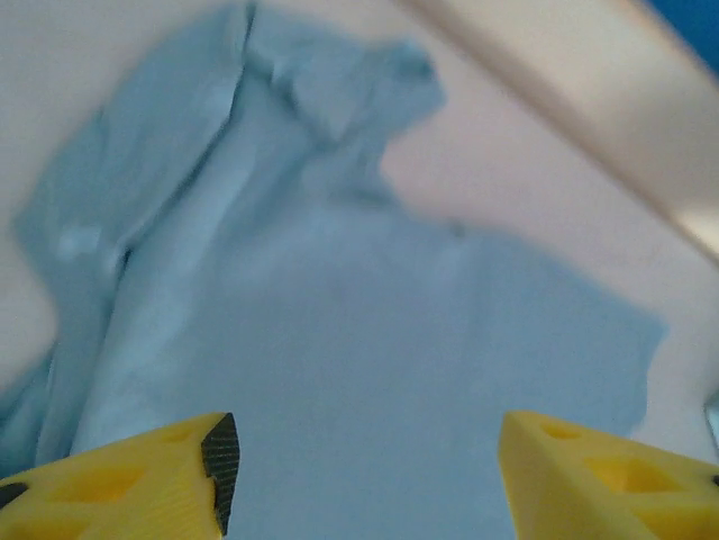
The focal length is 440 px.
Input: Guess how far the t-shirt @ [360, 316] is from the lens. (in centimeters)
Output: 33.9 cm
Input: What distance separates the point at [3, 425] from the t-shirt @ [360, 316]? (in centimeters)
Output: 23.0 cm
Input: Tell me how far into the scene the point at [444, 397] sits, measured from the camera. (in centimeters)
Output: 36.5 cm
Input: In three-dimensional space, how far apart are the point at [681, 231] and the point at [324, 23]? (in centimeters)
Output: 43.0 cm
Input: How far is the point at [324, 23] from me, looking through this camera? (in centimeters)
Output: 33.2 cm
Input: Straight-line distance, the point at [444, 437] to the point at [444, 397]? (in centimeters)
Output: 3.3 cm
